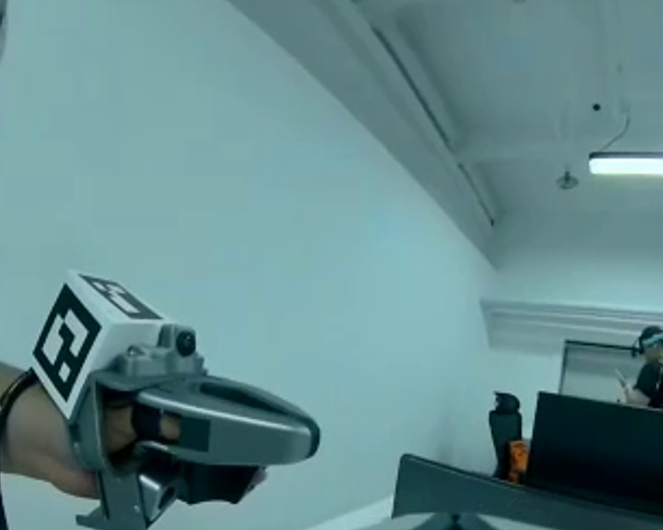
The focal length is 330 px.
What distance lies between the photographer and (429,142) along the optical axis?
2.884m

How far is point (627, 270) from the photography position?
2.545 m

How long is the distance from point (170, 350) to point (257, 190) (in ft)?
4.366

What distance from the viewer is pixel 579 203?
303.8 cm

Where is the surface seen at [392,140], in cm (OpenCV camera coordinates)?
(42.6, -98.7, 258.1)

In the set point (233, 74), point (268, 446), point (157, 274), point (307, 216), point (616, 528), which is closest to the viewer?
point (268, 446)

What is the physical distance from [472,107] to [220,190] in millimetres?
2386

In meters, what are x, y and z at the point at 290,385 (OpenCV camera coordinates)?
(-0.216, 0.553, 1.535)

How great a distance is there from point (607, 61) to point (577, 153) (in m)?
0.823

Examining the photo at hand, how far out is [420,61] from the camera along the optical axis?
2544mm

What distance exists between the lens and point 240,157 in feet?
4.742

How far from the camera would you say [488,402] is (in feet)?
10.746

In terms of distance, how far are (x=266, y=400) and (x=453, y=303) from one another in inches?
109.48

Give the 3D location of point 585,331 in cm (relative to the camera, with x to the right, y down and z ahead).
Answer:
(278.7, 64.1, 284.9)

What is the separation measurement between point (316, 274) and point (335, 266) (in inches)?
5.60

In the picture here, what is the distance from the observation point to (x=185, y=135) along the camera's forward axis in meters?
1.281

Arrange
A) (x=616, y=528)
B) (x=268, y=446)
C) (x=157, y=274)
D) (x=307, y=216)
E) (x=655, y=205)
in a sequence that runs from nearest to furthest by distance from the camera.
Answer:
(x=268, y=446) < (x=616, y=528) < (x=157, y=274) < (x=307, y=216) < (x=655, y=205)

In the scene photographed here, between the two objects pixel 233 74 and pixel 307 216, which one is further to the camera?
pixel 307 216

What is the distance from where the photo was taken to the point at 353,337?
1860 mm

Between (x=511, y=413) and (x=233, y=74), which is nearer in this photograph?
(x=233, y=74)

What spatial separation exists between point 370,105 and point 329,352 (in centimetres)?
178.3

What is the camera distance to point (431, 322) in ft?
8.106

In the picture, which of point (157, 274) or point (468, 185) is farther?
point (468, 185)
